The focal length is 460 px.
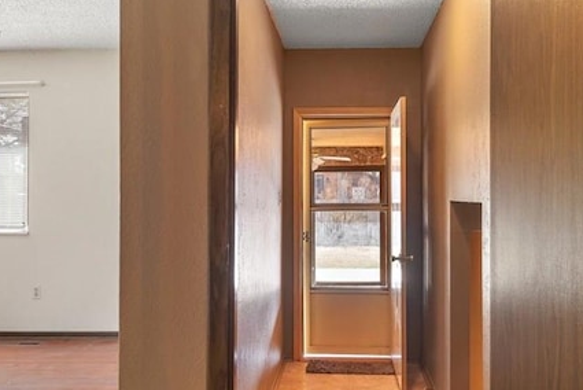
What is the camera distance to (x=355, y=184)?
4.47 m

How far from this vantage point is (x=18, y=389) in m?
3.62

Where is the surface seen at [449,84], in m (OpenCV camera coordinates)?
(0.94, -0.65, 2.63)

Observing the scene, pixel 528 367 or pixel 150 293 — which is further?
pixel 150 293

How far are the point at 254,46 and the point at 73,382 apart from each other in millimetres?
2893

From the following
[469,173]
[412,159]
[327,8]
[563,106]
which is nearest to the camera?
[563,106]

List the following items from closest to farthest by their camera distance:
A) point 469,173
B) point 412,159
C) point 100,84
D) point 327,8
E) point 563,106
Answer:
point 563,106 < point 469,173 < point 327,8 < point 412,159 < point 100,84

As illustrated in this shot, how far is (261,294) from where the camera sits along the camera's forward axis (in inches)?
105

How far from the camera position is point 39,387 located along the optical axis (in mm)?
3630

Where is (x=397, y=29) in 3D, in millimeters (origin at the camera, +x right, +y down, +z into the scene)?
(800, -1249, 3381)

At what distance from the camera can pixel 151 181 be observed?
51.9 inches

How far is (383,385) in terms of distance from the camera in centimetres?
336

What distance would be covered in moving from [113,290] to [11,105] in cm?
207

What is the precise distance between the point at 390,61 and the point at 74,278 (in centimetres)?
359

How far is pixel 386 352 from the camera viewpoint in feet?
13.6

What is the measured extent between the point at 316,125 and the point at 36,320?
10.8 feet

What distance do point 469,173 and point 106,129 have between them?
11.9 ft

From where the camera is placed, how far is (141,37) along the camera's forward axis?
1311 mm

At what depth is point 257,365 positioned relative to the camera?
254cm

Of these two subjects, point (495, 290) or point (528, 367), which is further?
point (495, 290)

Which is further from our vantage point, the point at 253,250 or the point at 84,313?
the point at 84,313

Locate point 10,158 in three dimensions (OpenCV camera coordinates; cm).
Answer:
(-272, -36, 479)

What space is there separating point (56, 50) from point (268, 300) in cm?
339
